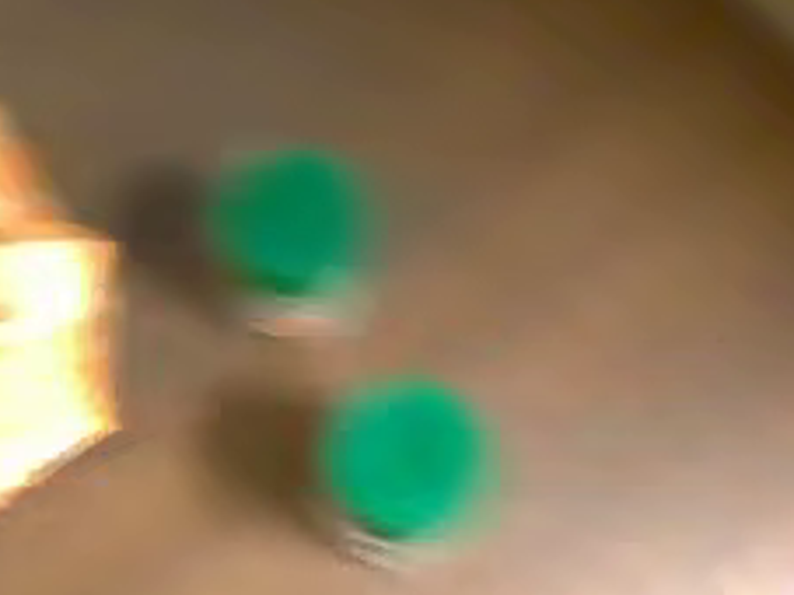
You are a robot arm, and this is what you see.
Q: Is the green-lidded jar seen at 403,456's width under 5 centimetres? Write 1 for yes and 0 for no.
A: 0
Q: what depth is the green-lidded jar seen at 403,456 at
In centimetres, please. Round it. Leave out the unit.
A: 46
